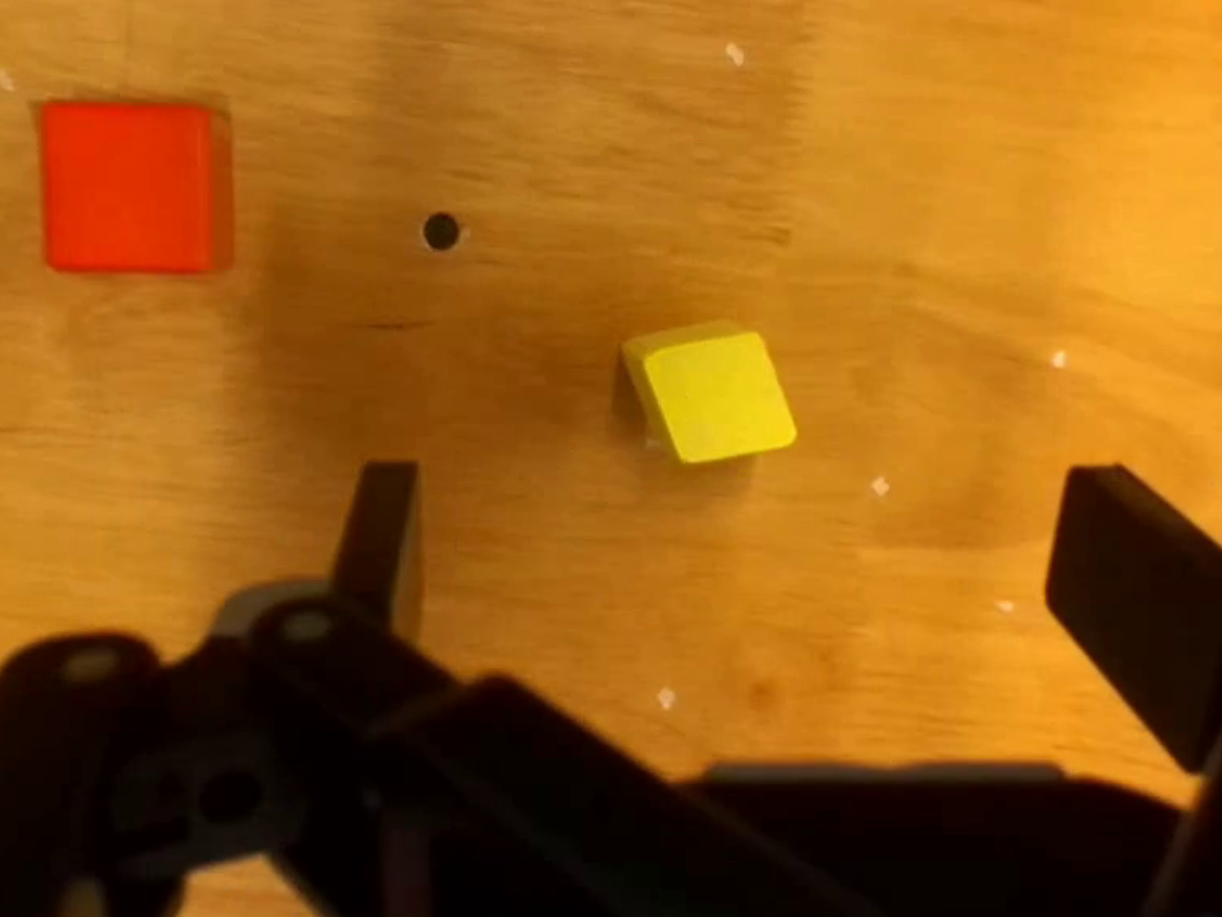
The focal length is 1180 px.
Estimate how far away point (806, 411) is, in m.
0.333
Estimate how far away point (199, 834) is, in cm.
11.3
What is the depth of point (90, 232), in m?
0.277
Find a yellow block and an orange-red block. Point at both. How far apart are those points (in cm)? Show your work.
Yellow block: at (699, 368), depth ≈ 30.3 cm
Orange-red block: at (135, 156), depth ≈ 27.5 cm
Offset across the image ≈ 14.4 cm
Depth offset = 30.3 - 27.5 = 2.8 cm
Total distance = √(offset across the image² + depth offset²) = √(14.4² + 2.8²) = 14.7 cm
